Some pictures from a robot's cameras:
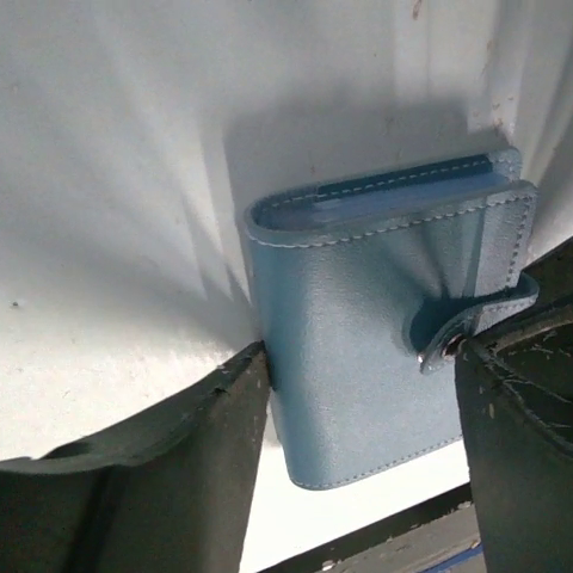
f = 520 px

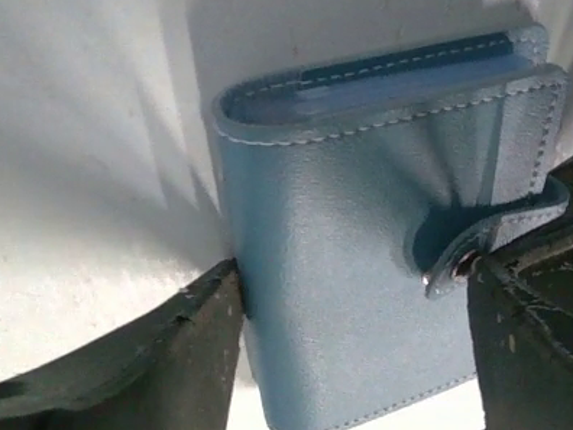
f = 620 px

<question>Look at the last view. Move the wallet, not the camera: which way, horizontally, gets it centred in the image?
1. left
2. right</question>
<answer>1. left</answer>
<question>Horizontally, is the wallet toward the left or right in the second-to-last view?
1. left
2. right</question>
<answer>2. right</answer>
